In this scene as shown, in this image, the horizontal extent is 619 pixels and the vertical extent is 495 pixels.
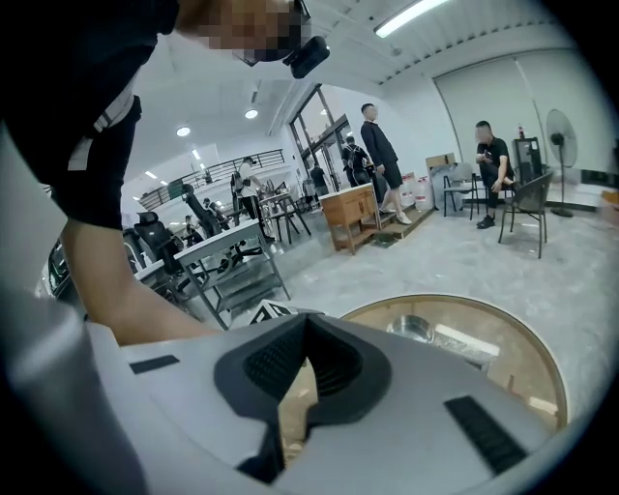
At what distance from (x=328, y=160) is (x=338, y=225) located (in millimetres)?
4362

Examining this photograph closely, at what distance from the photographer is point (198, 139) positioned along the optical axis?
176.00 inches

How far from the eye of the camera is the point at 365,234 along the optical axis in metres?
1.89

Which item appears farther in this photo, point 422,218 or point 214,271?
point 422,218

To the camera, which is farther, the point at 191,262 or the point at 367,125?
the point at 367,125

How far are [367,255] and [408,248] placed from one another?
0.46 m

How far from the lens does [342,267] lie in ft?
4.99

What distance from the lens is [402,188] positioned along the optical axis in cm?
229.6

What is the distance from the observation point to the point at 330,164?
516.8 centimetres

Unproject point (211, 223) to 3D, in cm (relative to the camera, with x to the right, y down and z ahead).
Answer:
(-102.3, -20.4, 133.1)

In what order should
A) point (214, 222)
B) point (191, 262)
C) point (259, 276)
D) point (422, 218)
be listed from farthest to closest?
point (422, 218) > point (259, 276) > point (214, 222) > point (191, 262)

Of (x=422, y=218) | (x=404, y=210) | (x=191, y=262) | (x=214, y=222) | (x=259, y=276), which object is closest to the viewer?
(x=191, y=262)

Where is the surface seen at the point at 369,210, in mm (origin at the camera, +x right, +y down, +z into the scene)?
(743, -418, 1733)

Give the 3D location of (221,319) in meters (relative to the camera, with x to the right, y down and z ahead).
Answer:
(-0.776, 0.659, 1.067)

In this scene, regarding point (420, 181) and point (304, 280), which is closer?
point (304, 280)

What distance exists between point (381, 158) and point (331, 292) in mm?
1774

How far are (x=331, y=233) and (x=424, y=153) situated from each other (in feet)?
8.94

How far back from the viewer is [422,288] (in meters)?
0.86

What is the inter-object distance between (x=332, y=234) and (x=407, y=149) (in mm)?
2752

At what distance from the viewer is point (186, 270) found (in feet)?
2.88

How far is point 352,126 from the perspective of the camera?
3328 mm

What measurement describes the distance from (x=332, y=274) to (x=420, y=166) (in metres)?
3.07

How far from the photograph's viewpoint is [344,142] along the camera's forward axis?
13.997 ft
